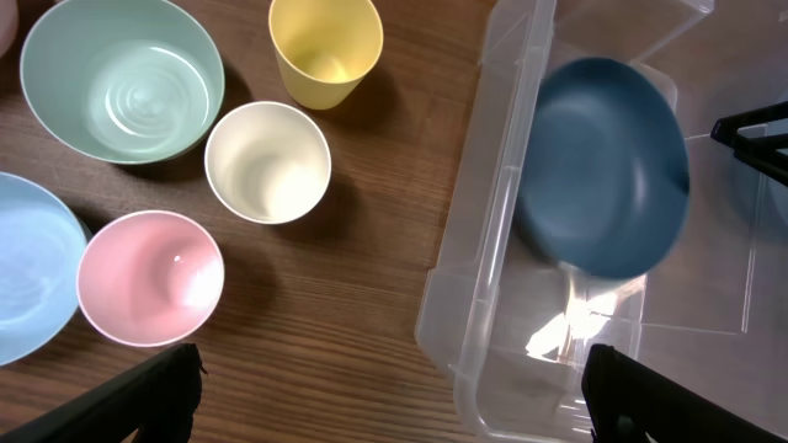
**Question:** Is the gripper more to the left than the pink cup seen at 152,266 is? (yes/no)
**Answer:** No.

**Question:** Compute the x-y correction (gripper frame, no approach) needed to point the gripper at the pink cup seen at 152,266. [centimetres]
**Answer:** To line the gripper up with the pink cup seen at 152,266 in its own frame, it should move 18.1 centimetres left and 8.7 centimetres down.

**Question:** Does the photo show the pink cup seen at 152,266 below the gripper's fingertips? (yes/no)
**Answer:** No.

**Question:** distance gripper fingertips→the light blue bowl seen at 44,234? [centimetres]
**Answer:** About 31.5 centimetres from the light blue bowl seen at 44,234.

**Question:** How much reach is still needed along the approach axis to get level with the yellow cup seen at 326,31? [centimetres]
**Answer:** 28.6 centimetres or so.

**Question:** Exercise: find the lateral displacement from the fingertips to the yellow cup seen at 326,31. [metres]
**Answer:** 0.056 metres left or so.

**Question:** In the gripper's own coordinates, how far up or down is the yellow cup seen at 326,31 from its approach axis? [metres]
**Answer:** The up/down move of the end effector in its own frame that lines it up with the yellow cup seen at 326,31 is 0.070 metres up.

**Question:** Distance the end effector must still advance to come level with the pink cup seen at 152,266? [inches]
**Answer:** Looks like 7.0 inches.

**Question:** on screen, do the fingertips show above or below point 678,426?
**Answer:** In the image, the fingertips are above point 678,426.

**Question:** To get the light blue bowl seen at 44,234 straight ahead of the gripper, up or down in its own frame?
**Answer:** To aim directly at the light blue bowl seen at 44,234, the end effector must shift, in its own frame, down.

